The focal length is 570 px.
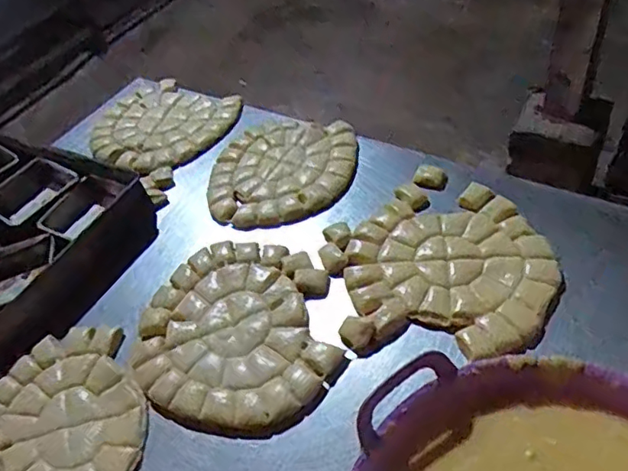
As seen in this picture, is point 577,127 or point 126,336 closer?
point 126,336

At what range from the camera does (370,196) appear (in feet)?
2.564

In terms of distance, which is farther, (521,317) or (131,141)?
(131,141)

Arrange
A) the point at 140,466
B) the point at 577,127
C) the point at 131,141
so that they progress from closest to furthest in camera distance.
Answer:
the point at 140,466 → the point at 131,141 → the point at 577,127

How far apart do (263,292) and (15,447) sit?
303mm

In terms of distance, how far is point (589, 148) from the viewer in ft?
4.838

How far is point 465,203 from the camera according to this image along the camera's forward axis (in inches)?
27.95

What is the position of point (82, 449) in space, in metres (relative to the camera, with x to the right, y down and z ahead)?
(-0.234, 0.217, 0.572)

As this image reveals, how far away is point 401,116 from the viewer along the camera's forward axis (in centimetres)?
226.6

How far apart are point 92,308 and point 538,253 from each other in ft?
1.756

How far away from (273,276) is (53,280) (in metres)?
0.265

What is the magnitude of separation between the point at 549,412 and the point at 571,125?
1229 millimetres

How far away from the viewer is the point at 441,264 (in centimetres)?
65.2

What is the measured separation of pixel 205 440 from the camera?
0.568 m

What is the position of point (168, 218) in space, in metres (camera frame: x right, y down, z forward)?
(-0.207, -0.024, 0.802)

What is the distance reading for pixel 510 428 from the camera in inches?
17.31

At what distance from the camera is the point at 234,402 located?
58.1cm

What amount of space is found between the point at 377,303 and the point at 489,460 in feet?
0.751

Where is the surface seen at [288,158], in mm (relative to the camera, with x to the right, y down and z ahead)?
(-38, -113, 829)

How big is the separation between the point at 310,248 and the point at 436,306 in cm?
17.5

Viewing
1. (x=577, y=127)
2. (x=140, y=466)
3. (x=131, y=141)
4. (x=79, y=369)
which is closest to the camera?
(x=140, y=466)

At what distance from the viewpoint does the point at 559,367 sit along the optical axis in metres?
0.449

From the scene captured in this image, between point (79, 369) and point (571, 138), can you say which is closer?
point (79, 369)
